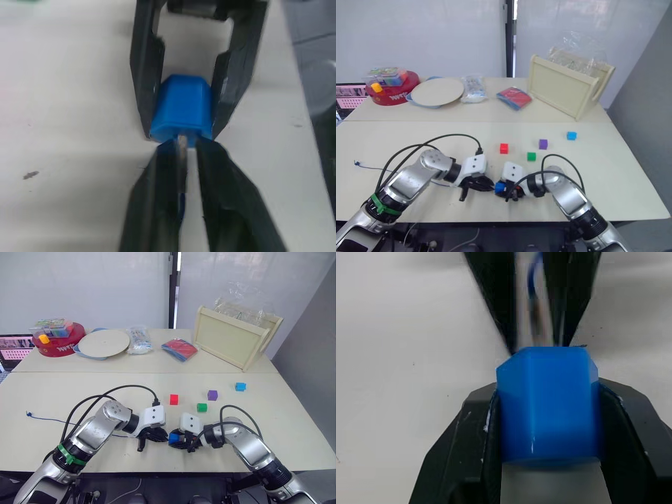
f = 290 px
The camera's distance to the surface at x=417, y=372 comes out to 11.3 centimetres.
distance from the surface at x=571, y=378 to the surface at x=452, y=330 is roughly 6.0 centimetres
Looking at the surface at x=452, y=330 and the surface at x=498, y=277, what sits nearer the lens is the surface at x=498, y=277.
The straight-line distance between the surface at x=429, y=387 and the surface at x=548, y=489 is 5.6 centimetres.
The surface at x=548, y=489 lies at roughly 9.0 centimetres from the camera.
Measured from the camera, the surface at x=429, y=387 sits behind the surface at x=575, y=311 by 2.9 centimetres.
